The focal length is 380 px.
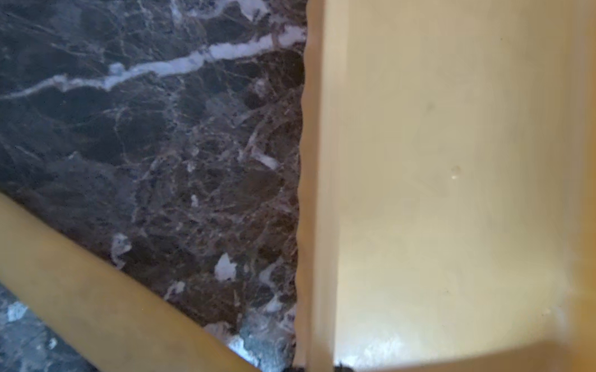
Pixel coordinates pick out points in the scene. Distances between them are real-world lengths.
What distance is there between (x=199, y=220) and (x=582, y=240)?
0.171 m

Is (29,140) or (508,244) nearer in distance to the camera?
(29,140)

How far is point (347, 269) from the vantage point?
0.153 m

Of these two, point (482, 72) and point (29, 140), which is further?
point (482, 72)

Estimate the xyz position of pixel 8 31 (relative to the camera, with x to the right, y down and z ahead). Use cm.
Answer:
(-9.1, -4.6, 12.2)

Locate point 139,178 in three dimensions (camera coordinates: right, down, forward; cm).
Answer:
(-5.5, -0.3, 13.5)

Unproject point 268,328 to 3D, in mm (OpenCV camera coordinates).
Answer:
(-11, 53, 152)

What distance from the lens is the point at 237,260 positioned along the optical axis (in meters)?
0.146

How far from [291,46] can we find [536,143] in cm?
11.8

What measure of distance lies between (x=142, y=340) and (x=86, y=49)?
0.293 feet

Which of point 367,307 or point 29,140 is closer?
point 29,140

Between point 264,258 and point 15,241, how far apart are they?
0.253 ft

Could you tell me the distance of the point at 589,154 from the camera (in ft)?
0.542

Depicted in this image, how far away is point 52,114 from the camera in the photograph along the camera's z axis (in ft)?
0.416

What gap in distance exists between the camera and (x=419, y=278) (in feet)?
0.525

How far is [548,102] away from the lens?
0.540ft

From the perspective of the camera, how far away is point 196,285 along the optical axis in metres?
0.143

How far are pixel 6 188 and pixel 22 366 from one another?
5.6 centimetres

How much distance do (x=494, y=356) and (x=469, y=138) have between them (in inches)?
3.70

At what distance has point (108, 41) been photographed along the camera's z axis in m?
0.129

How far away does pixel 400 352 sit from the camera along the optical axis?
0.161 meters
